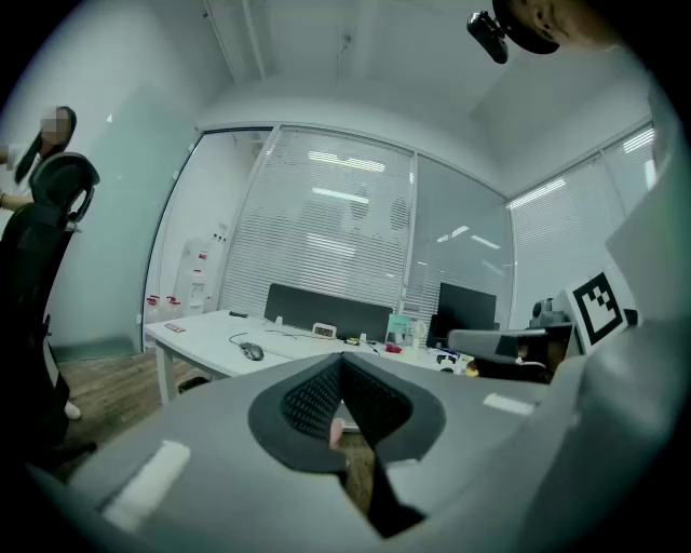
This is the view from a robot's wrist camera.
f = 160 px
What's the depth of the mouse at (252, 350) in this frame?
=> 49.7 cm
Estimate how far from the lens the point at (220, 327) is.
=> 65.3 cm
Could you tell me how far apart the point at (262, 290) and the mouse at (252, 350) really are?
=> 58.4 cm
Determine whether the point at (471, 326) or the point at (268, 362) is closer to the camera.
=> the point at (268, 362)
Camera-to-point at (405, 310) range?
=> 107.6 cm
